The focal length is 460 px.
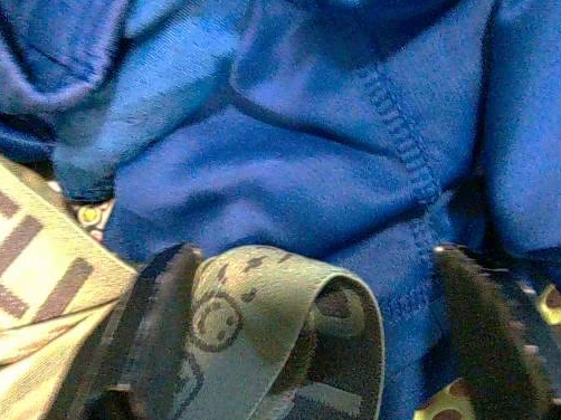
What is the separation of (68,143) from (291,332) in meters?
0.079

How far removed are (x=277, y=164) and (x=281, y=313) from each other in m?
0.038

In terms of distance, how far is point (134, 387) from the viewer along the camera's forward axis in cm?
7.6

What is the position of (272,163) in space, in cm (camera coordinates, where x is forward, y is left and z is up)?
(11.4, 0.2, 1.2)

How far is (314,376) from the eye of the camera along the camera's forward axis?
0.348 ft

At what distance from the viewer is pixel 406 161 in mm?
106

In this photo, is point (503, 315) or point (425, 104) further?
point (425, 104)

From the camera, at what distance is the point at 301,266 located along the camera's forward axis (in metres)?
0.095

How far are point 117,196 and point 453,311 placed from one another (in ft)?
0.291

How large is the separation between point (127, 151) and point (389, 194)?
0.069 meters

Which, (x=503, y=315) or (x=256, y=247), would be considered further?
(x=256, y=247)

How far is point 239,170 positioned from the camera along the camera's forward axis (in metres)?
0.116

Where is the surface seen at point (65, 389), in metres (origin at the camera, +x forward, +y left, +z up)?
(0.065, 0.031, -0.026)

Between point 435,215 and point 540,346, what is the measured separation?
0.043 metres

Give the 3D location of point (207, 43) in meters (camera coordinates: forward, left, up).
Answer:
(0.110, 0.018, 0.041)

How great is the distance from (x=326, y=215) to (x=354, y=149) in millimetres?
17

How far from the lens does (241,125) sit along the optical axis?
11.8 centimetres

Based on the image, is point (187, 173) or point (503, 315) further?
point (187, 173)

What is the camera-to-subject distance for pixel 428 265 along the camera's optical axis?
0.109 meters

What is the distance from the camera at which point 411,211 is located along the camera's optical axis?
11.0 centimetres

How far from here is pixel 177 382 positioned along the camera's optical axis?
9.2 cm
